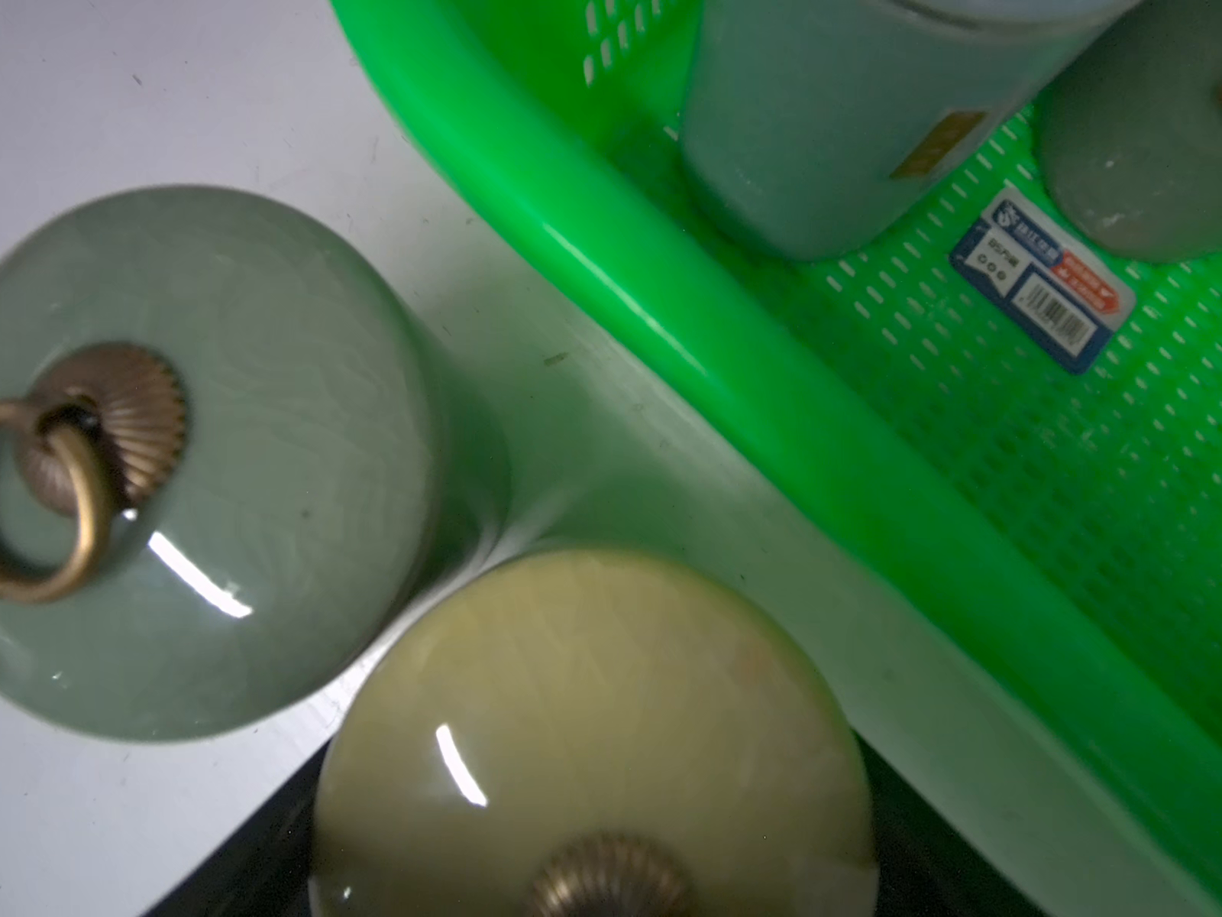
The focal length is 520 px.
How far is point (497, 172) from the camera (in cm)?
6.7
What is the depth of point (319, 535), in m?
0.071
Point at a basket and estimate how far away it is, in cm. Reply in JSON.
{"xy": [767, 380], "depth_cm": 6.5}
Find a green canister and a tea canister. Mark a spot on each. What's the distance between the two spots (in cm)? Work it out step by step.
Green canister: at (172, 459), depth: about 6.6 cm
Tea canister: at (594, 715), depth: about 6.6 cm
Gap across the image: about 6.3 cm
Depth gap = 6.6 - 6.6 = 0.0 cm
Total distance = sqrt(gap across the image^2 + depth gap^2) = sqrt(6.3^2 + 0.0^2) = 6.3 cm
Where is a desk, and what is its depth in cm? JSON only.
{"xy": [53, 121], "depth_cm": 16.7}
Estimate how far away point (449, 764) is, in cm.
6.5
